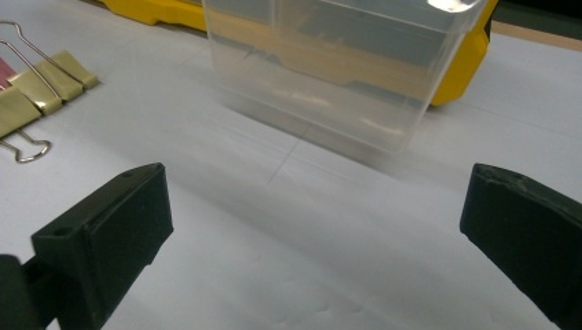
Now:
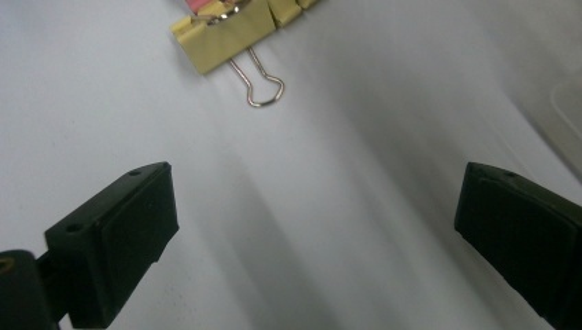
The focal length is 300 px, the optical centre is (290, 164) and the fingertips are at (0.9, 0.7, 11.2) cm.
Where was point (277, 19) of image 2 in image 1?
[41, 107]
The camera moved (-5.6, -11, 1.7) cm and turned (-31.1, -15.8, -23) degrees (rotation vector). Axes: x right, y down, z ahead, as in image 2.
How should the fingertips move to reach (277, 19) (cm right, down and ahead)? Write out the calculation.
Same point in image 1: (41, 107)
Lens distortion: small
Corrected for the turn = (41, 107) rotated by (31.1, 15.8, 23) degrees = (175, -177)
Parallax in y = -177 - 19 = -196 px
Pixels from centre = -177 - 164 = -341 px
Depth = (focal length * move down - pixels from centre * move ahead) / parallax = (300 * (-11) - (-341) * 1.7) / (-196) = (-3300 - (-579.7)) / (-196) = -2720.3 / (-196) = 13.9 cm
Right of the camera = (x - centre x) * depth / focal length = (277 - 290) * 13.9 / 300 = -0.6 cm
Down from the camera = (y - centre y) * depth / focal length = (19 - 164) * 13.9 / 300 = -6.7 cm
Offset = (right, down, depth) - fingertips = (-0.6, -6.7, 13.9) - (0.9, 0.7, 11.2) = (-1.5, -7.4, 2.7) cm
Is that point where the fingertips would close? no
